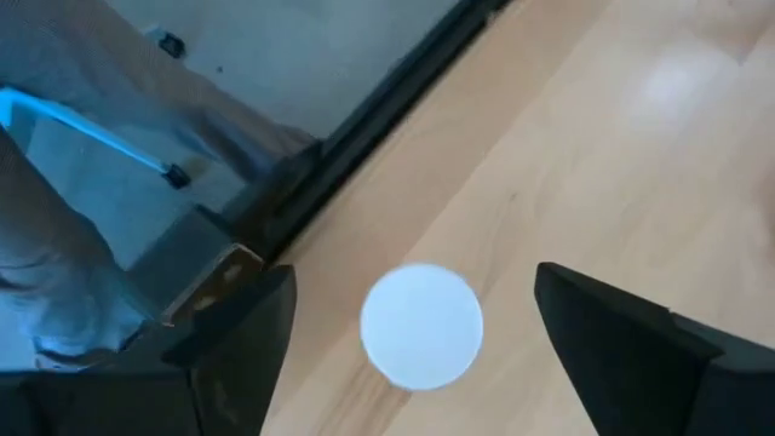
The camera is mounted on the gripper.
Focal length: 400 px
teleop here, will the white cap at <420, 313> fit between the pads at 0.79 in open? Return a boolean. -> False
